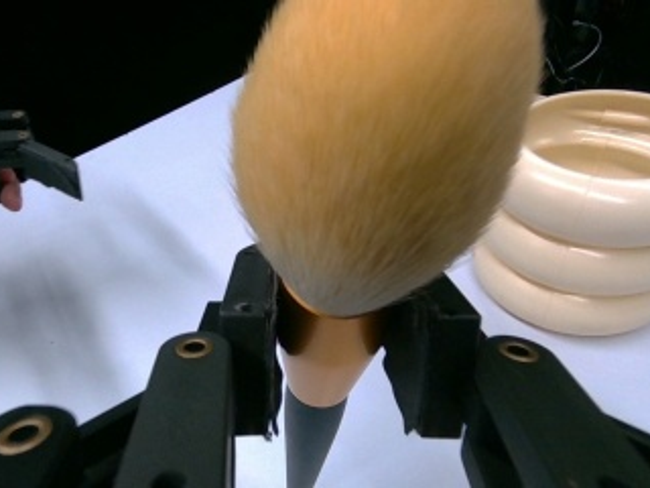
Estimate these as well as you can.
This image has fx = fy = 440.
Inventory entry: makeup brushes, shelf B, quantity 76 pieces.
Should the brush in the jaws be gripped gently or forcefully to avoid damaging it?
Gently

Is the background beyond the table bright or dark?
The background beyond the table is very dark.

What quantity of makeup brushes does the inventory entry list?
76 pieces

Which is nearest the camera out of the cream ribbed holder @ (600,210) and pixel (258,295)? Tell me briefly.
Pixel (258,295), it seems.

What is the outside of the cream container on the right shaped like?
It has rounded, bulging rings stacked one above another.

